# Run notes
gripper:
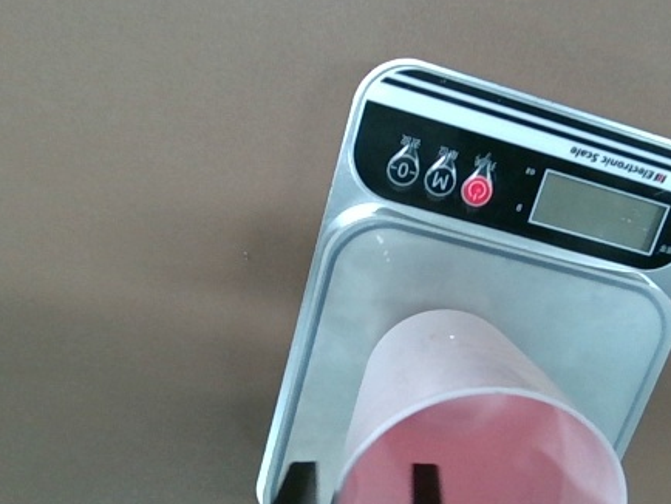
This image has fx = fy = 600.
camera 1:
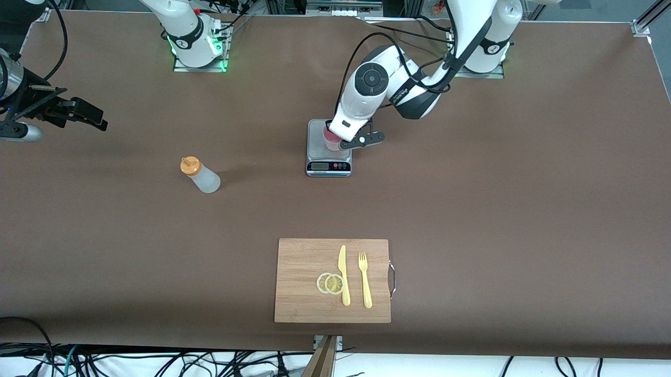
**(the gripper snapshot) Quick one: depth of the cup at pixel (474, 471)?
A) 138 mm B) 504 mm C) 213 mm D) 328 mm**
C) 213 mm

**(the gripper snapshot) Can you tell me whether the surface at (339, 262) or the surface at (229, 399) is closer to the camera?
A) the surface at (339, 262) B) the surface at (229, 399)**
A) the surface at (339, 262)

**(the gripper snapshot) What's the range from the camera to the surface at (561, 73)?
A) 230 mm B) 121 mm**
A) 230 mm

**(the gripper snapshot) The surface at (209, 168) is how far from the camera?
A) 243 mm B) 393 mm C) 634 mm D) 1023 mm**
A) 243 mm

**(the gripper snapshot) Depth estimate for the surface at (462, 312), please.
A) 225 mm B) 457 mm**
A) 225 mm

